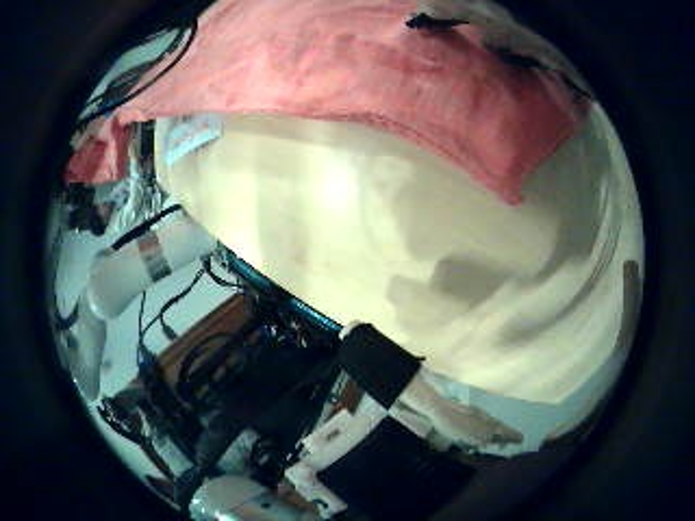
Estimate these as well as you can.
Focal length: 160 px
Input: I want to know how far the spot at <483, 337> is from the camera.
Output: approximately 89 mm
Input: Looking at this photo, what's the depth of the spot at <355, 174>?
Output: approximately 85 mm
Input: distance camera the spot at <441, 168>
Output: approximately 64 mm
Input: Is the spot at <333, 331> set back farther from the camera than the spot at <246, 222>?
Output: yes
Input: dist the spot at <372, 226> to the spot at <344, 320>?
Output: approximately 96 mm
